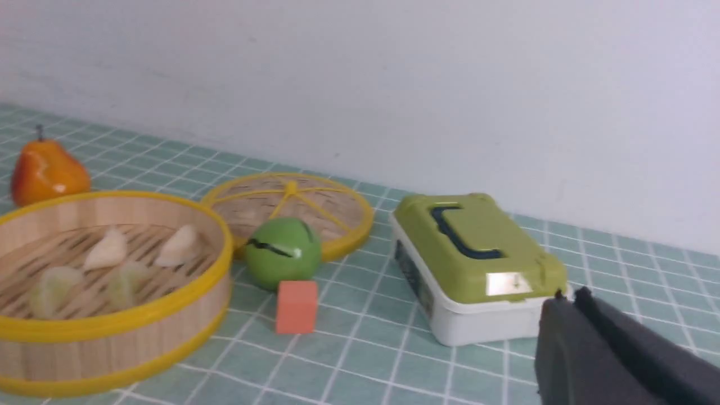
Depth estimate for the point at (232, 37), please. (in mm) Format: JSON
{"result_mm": 761}

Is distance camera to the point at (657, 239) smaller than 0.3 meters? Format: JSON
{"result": false}

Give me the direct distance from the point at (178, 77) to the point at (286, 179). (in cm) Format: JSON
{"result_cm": 26.8}

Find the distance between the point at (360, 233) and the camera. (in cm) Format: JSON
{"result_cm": 63.8}

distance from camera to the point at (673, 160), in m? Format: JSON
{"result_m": 0.676}

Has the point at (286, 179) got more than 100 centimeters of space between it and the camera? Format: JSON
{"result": false}

